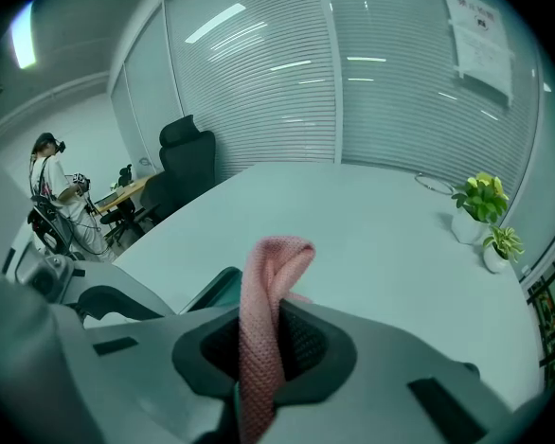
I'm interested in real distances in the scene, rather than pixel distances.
Find the distance between the spot at [227, 114] and the spot at [374, 143]. Tell me briefly. Roughly 791 mm in a straight line.
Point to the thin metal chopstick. This photo doesn't show any thin metal chopstick.
Which of the spot at [248, 235] and the spot at [332, 149] is at the front, depth-wise? Tell me briefly. Closer: the spot at [248, 235]
Taking 60 mm as the threshold, is the pink knitted cloth beyond it from the camera? (Y/N) Y
